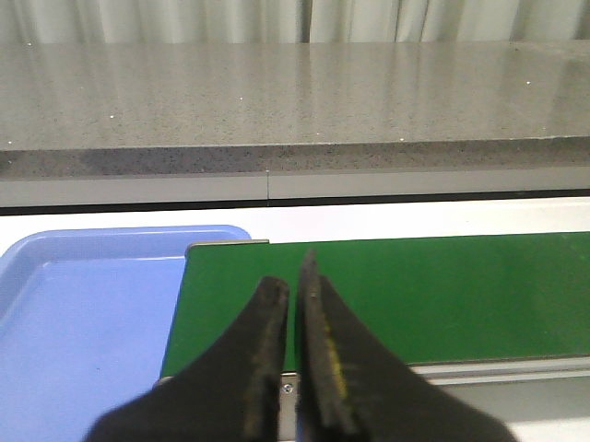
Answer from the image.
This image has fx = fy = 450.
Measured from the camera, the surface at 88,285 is 0.482 m away.
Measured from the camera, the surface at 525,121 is 0.635 m away.
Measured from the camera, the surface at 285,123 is 0.641 m away.
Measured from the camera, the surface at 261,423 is 0.062 m away.
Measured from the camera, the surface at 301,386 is 0.092 m away.
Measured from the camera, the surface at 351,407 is 0.063 m away.
